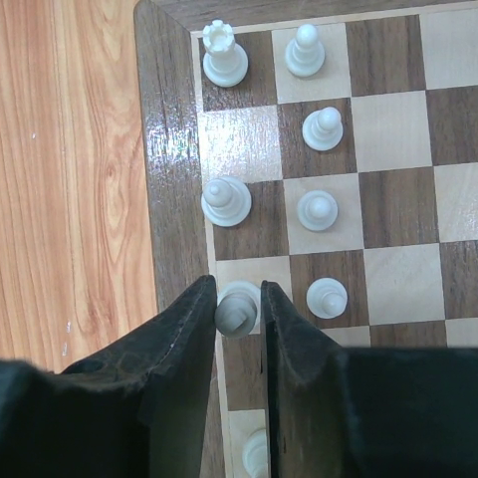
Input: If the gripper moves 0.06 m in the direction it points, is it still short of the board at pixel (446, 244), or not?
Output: no
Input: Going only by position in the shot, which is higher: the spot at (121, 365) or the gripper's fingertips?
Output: the gripper's fingertips
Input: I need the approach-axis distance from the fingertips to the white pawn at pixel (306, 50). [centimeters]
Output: 7.1 cm
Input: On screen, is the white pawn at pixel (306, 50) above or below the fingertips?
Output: above
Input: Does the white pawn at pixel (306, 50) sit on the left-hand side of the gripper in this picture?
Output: no
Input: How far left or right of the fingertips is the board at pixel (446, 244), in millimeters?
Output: 82 mm right
